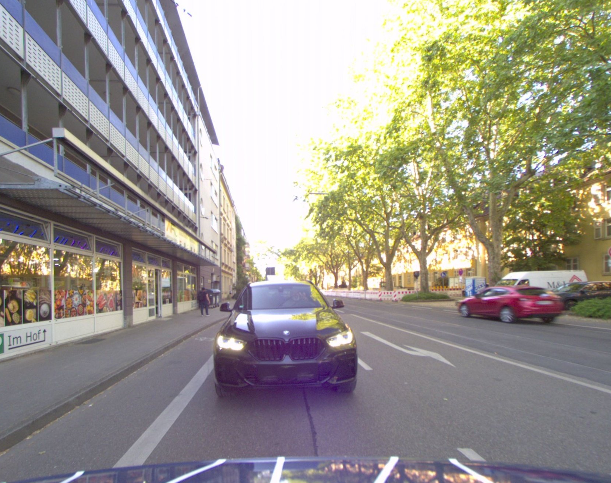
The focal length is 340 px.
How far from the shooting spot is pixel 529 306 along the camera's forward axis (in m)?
12.1

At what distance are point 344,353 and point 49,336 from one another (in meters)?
7.11

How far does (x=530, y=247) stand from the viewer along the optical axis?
34.0 meters

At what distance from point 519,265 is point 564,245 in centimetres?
578

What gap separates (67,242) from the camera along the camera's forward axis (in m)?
8.93

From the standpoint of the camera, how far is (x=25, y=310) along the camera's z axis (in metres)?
6.47

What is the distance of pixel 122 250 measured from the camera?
11.4m

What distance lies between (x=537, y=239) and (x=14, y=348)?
121 ft

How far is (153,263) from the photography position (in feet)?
54.2

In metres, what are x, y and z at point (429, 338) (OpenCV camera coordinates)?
(3.73, 3.00, 10.21)

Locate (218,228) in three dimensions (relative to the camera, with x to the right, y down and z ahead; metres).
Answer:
(-9.40, -1.20, 35.44)

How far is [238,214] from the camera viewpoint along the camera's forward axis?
2286 inches

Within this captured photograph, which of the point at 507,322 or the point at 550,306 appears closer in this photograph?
the point at 550,306

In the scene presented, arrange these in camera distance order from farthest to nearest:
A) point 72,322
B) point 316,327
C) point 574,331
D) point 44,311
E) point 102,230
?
1. point 574,331
2. point 102,230
3. point 72,322
4. point 44,311
5. point 316,327

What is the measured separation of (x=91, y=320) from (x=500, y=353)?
10768 mm

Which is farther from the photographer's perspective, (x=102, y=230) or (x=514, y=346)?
(x=102, y=230)

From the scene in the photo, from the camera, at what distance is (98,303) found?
375 inches

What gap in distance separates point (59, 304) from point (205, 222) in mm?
20169

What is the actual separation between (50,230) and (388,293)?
35346mm

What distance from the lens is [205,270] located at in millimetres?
26415

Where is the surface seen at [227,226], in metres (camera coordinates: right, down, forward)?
(-10.56, -1.82, 44.45)

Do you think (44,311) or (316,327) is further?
(44,311)

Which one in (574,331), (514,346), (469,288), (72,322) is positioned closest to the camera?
(72,322)
